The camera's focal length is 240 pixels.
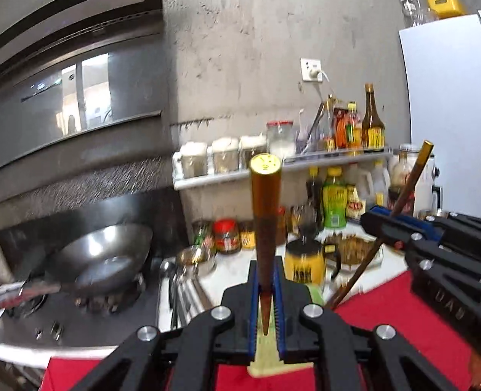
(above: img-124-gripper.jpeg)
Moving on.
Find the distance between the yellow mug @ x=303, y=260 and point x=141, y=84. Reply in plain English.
Around 658 millimetres, point to point.
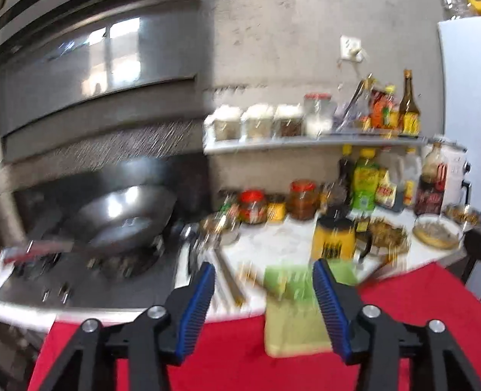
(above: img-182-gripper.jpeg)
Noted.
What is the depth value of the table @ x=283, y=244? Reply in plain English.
Its depth is about 662 millimetres.
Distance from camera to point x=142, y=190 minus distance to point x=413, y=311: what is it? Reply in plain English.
Approximately 381 millimetres.
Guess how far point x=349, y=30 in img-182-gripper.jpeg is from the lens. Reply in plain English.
631 millimetres or so.
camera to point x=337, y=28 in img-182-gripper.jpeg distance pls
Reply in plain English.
The camera is 628 millimetres from point x=337, y=28 in img-182-gripper.jpeg.
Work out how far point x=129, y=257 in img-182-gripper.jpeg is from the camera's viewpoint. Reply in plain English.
I'd estimate 563 millimetres.
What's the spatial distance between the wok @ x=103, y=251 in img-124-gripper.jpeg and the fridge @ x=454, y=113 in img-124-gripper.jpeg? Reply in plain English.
Approximately 1444 millimetres.
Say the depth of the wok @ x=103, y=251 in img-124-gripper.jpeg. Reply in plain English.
I'd say 659 millimetres.
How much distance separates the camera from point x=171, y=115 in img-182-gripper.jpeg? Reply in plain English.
659 millimetres from the camera.
